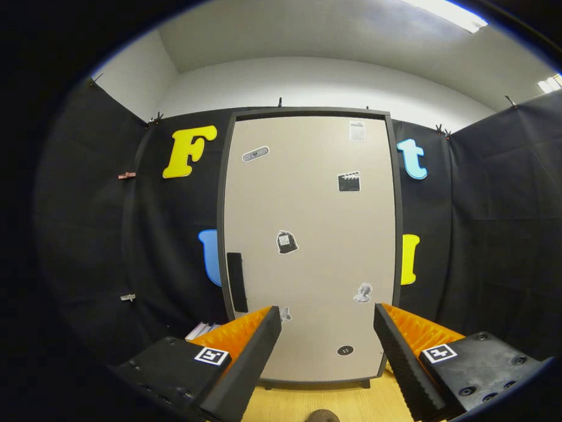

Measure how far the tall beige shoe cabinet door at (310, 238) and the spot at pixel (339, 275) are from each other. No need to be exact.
I get 10 cm.
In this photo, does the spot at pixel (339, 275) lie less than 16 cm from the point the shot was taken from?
Nope
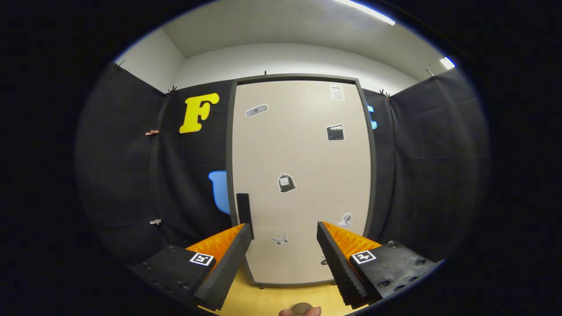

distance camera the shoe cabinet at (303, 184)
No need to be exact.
About 32 cm.
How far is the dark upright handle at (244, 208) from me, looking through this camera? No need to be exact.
The camera is 32 cm from the dark upright handle at (244, 208).
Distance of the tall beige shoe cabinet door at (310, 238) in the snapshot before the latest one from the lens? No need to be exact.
Approximately 36 cm.
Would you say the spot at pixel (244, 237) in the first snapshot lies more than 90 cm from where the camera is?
Nope
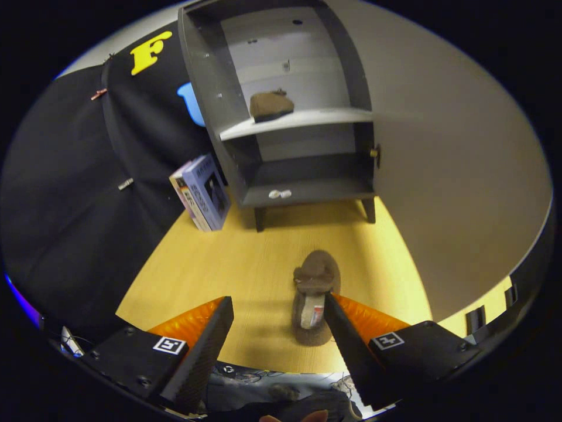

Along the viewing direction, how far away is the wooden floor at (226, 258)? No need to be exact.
Looks like 51 cm.
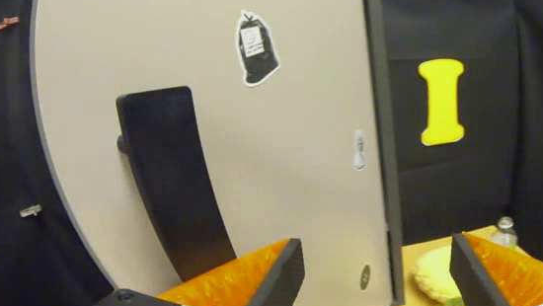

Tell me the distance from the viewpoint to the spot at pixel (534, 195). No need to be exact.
Maybe 75 cm.
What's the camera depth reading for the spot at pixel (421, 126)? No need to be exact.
The camera is 80 cm from the spot at pixel (421, 126).
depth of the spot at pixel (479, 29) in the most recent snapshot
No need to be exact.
Somewhere near 67 cm.
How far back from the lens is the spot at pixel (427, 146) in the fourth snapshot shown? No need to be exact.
Its depth is about 82 cm.
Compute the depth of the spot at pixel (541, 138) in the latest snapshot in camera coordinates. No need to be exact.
Depth: 68 cm.
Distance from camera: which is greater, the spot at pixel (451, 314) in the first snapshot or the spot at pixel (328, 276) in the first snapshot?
The farther one is the spot at pixel (451, 314) in the first snapshot.
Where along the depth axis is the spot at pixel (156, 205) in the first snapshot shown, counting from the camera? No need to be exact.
It's about 88 cm away.
